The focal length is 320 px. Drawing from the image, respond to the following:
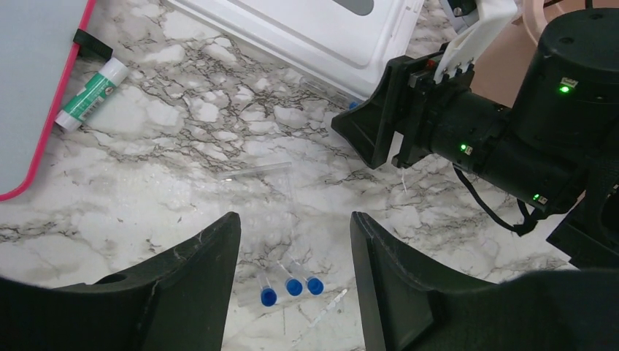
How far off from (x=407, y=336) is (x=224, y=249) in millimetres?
72

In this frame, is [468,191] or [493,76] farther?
[468,191]

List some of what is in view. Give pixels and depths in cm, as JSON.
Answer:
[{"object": "green-and-white glue stick", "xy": [90, 91], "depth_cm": 29.5}]

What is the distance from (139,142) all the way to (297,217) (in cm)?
18.2

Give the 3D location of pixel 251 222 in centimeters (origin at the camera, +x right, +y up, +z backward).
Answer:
(-6.6, -4.7, -34.4)

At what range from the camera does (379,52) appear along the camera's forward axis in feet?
1.252

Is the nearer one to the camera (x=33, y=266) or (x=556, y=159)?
(x=556, y=159)

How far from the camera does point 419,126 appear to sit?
25.4cm

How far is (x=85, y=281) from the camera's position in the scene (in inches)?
11.84

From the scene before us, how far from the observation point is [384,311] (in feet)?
0.291

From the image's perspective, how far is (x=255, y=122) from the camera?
0.352m

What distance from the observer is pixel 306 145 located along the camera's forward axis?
1.199 ft

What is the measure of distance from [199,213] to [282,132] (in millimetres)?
125

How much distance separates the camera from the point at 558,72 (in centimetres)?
16.0

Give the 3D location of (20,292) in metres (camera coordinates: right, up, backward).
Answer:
(-0.035, -0.014, -0.038)

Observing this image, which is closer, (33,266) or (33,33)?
(33,33)

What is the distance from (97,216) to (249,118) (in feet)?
0.590

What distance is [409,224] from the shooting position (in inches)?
15.51
